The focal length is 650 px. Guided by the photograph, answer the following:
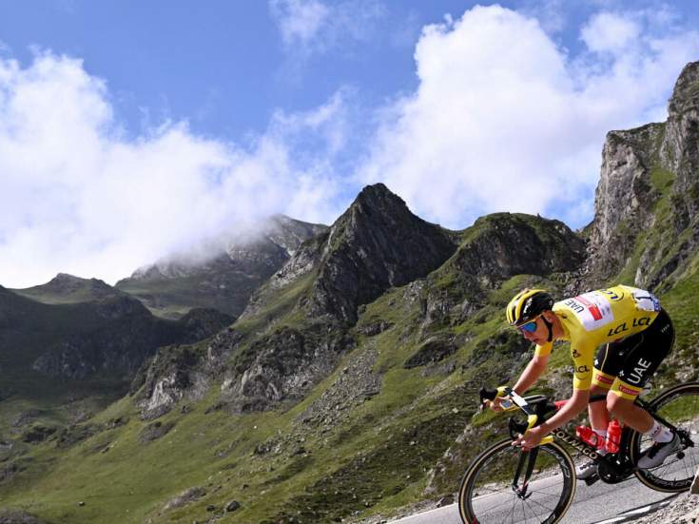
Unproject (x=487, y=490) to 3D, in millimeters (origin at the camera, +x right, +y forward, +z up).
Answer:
(2322, 11078, -3848)

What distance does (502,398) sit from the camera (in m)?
11.0

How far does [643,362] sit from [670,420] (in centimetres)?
170

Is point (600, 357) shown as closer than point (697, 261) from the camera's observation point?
Yes

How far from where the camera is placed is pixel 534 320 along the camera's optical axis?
1067 centimetres

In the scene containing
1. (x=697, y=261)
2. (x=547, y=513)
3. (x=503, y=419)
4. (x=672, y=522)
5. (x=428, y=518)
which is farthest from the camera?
(x=697, y=261)

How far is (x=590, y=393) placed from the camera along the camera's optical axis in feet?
35.4

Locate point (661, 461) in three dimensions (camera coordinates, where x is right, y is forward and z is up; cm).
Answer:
(527, 1132, -338)

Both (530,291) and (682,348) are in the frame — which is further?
(682,348)

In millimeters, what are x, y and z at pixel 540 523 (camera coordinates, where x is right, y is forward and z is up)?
(3209, 11106, -4397)

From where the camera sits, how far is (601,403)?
10885mm

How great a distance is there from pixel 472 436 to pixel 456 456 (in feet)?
6.57

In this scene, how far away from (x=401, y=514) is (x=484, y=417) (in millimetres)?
21761

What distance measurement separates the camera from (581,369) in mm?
10446

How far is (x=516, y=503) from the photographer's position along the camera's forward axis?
10.9 m

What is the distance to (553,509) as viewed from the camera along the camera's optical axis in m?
11.1

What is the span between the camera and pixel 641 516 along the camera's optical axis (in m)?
10.7

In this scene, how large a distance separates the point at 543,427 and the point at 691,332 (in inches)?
1202

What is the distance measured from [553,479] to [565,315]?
2.83 m

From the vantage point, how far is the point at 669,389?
11.5 m

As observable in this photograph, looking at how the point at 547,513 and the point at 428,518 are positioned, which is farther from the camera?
the point at 428,518

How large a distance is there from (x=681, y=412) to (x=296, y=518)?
7511cm

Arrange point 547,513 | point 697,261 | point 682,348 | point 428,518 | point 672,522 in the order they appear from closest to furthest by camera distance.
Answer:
point 672,522
point 547,513
point 428,518
point 682,348
point 697,261
